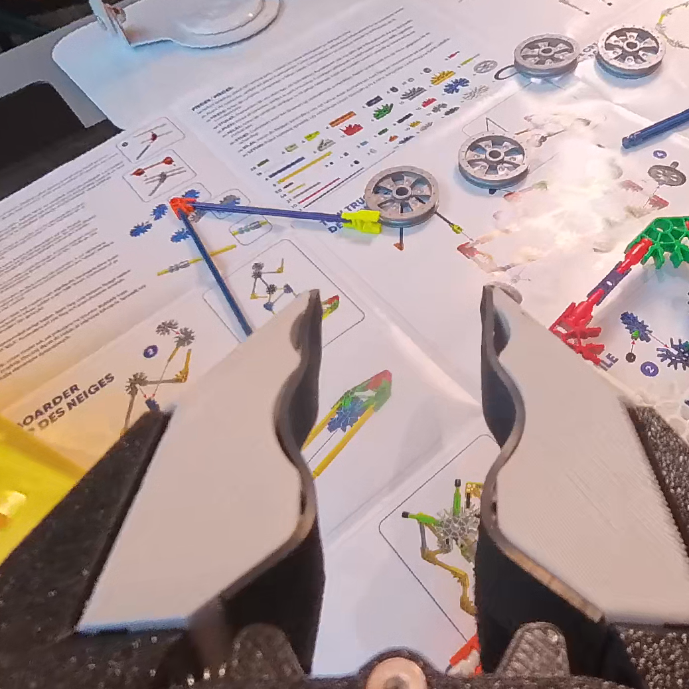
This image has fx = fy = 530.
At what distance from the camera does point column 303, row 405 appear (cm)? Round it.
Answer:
10
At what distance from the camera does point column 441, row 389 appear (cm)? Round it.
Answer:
22
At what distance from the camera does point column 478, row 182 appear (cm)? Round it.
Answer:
27
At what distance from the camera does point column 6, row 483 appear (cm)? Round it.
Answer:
23
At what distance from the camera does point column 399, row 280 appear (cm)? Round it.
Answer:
25
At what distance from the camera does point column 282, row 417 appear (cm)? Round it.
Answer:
9
